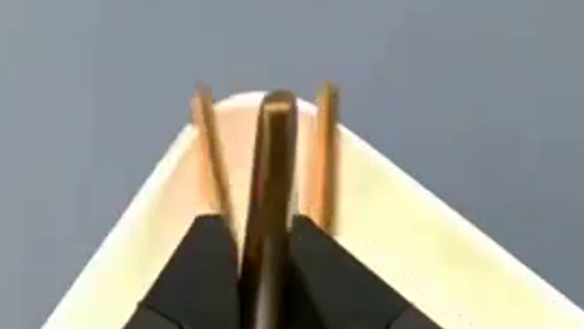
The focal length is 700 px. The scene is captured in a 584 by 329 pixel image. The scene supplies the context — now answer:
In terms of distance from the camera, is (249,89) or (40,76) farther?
(40,76)

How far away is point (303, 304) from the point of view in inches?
3.17

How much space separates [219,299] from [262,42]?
18.4 centimetres

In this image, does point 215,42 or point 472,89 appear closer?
point 472,89

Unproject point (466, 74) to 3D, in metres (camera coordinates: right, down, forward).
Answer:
(0.054, -0.029, 0.231)

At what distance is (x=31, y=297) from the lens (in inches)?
10.63

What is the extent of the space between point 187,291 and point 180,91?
0.614 ft

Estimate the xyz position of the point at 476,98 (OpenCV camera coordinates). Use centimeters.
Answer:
(5.7, -2.1, 23.0)

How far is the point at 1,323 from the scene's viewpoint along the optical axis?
27.3 cm

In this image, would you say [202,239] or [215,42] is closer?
[202,239]

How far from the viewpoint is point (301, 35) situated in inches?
9.73

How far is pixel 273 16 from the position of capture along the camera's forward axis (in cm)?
25.0

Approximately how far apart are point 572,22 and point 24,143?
0.202m

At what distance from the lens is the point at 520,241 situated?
224mm

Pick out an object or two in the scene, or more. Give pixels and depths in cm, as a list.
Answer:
- wooden utensil (271, 249): 9.2 cm

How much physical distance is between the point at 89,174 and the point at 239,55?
75 mm

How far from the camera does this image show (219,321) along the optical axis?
0.071 meters

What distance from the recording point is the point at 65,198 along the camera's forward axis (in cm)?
26.9
